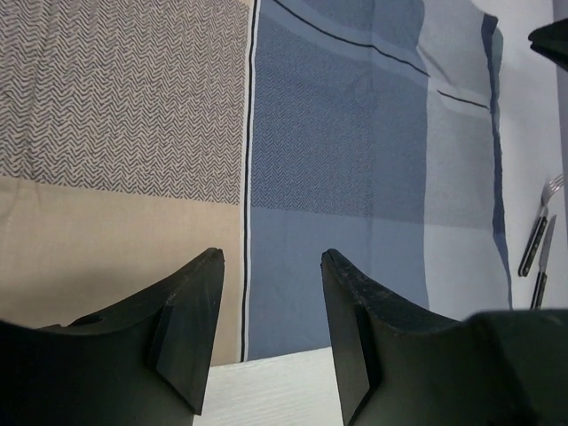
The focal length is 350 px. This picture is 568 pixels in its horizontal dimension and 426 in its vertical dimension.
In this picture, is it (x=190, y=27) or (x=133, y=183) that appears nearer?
(x=133, y=183)

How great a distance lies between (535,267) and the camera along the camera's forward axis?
0.52 metres

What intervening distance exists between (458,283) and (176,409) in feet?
1.24

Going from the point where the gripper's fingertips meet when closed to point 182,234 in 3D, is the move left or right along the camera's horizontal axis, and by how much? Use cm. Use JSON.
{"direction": "left", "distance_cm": 5.8}

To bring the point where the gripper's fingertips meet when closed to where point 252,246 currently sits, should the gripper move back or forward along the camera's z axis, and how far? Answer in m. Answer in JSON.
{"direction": "forward", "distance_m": 0.093}

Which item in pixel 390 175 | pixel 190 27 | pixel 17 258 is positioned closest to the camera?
pixel 17 258

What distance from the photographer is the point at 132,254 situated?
0.20 m

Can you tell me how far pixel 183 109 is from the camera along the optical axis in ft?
0.72

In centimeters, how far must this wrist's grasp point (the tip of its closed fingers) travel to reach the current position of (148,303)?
6.8

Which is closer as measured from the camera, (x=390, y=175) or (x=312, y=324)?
(x=312, y=324)

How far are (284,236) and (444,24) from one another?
359 millimetres

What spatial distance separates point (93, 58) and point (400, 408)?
22.0 cm

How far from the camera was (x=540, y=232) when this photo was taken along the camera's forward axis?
533 mm

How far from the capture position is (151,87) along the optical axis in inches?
8.27

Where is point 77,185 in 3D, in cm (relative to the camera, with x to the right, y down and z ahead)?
(-11.1, -1.8, 18.3)

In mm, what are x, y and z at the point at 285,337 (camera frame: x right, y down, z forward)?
(-1, 87, 252)

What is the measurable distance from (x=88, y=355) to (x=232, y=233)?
0.18 meters

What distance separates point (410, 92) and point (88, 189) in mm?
321

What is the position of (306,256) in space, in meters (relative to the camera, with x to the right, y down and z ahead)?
(0.016, 0.029, 0.269)

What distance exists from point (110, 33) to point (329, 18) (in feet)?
0.62

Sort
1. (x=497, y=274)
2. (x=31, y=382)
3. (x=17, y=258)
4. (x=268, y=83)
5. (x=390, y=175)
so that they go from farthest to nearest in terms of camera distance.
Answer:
(x=497, y=274)
(x=390, y=175)
(x=268, y=83)
(x=17, y=258)
(x=31, y=382)

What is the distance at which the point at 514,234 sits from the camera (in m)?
0.49

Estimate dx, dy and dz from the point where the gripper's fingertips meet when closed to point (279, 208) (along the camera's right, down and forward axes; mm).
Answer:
(0, -24, 108)

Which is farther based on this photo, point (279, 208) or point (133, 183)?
point (279, 208)

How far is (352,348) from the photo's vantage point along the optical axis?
87mm

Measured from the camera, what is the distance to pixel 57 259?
6.83 inches

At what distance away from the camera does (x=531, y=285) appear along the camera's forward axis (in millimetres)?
511
